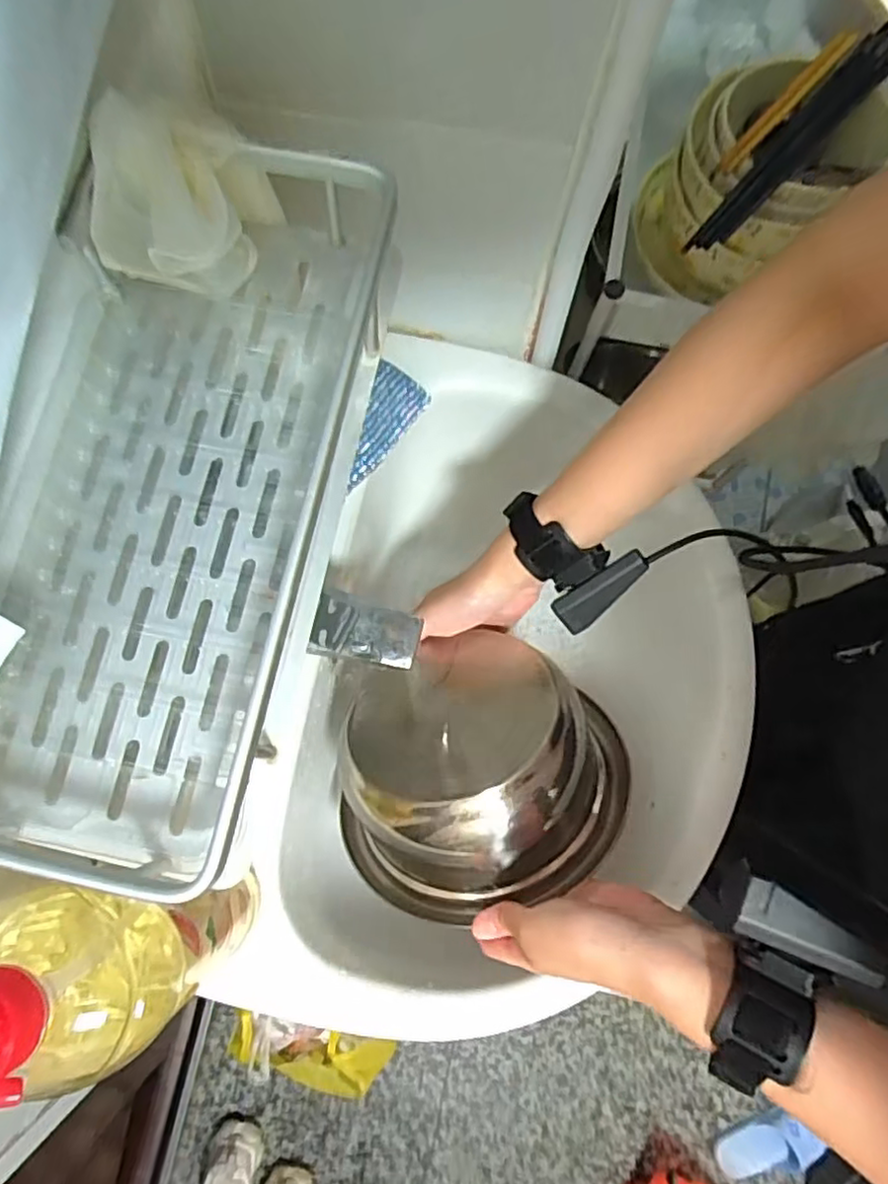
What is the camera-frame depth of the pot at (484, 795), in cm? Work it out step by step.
Edge pixels: (469, 633), (469, 924)
Physical size across the view: about 20.3 cm
Apparent size = 924 - 633 = 291 px
Focal length: about 650 px
Distance = focal length * physical size / apparent size = 650 * 20.3 / 291 = 45.3 cm
